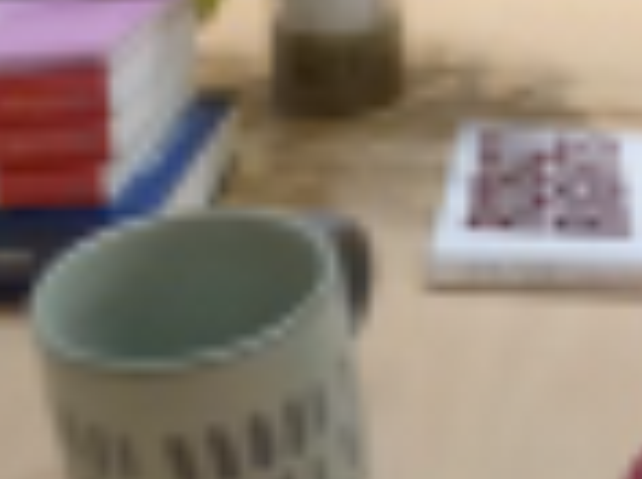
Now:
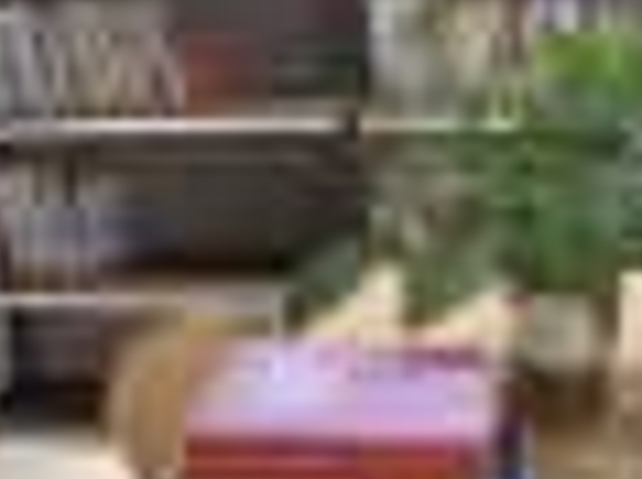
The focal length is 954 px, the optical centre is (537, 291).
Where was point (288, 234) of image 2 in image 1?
hidden
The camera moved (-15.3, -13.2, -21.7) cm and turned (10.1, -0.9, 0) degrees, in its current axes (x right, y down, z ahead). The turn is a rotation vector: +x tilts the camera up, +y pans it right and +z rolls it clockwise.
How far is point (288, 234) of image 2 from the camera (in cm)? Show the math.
Match in image 1: hidden, so can't triangulate
Depth by eye ≈ 234.2 cm
